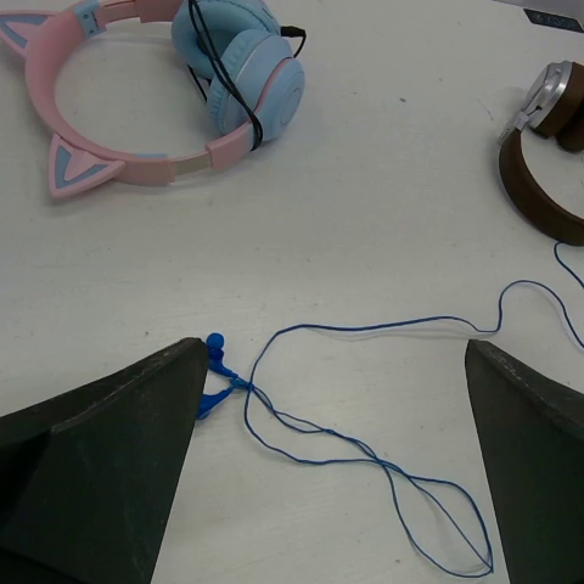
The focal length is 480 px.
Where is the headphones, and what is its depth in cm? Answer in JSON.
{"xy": [229, 41], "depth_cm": 37.9}
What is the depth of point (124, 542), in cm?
9.9
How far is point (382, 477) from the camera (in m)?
0.324
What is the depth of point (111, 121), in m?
0.381
